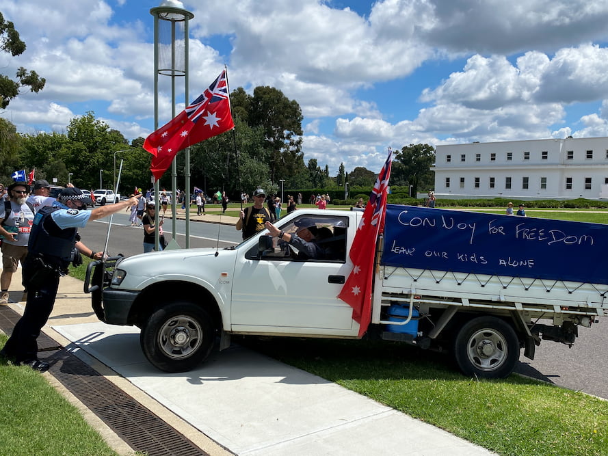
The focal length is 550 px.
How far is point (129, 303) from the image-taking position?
18.6 ft

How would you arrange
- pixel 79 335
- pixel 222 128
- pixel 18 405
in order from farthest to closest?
pixel 222 128, pixel 79 335, pixel 18 405

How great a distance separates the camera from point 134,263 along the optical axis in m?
5.81

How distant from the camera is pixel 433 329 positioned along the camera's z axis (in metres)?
5.82

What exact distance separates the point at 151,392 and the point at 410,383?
2.48 metres

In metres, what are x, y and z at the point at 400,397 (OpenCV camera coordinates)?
(0.88, 1.54, 5.00)

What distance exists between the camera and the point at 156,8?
9015mm

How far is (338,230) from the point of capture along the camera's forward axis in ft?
19.3

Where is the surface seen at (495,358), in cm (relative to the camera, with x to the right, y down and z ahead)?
(202, 138, 577)

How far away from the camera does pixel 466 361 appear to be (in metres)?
5.72

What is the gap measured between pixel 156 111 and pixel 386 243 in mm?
5344

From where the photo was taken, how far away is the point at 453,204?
62.0 meters

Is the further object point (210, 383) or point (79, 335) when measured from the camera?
point (79, 335)

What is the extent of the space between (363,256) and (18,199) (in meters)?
5.85

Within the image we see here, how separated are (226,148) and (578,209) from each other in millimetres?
38288

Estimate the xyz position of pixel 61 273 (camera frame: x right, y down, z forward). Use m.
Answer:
(-2.58, 0.49, 5.86)

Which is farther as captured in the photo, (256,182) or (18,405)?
(256,182)

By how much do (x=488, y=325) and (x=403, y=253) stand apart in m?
1.20

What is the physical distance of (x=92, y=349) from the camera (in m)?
6.51

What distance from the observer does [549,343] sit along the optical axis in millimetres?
7710

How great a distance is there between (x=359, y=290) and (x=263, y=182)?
61.4 m

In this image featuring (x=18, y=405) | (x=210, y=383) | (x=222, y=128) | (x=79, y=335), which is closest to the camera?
(x=18, y=405)

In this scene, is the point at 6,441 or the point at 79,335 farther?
the point at 79,335
